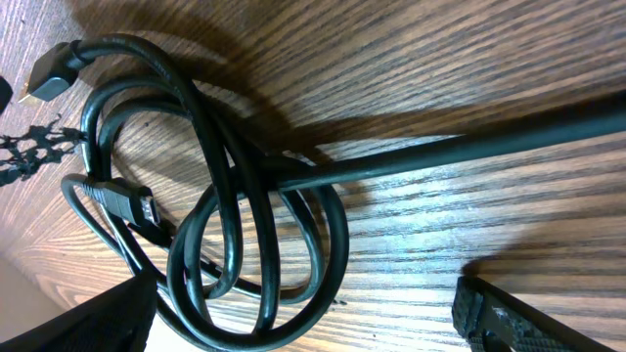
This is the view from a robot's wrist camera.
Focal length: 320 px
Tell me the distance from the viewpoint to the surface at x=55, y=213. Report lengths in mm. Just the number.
257
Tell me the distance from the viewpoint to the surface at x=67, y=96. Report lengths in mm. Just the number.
139
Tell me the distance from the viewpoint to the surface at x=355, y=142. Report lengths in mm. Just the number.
85
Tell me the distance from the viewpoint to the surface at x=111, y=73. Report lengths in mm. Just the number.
115
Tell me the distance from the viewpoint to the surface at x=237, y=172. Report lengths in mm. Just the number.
92
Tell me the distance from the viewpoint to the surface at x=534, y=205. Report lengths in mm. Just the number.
73
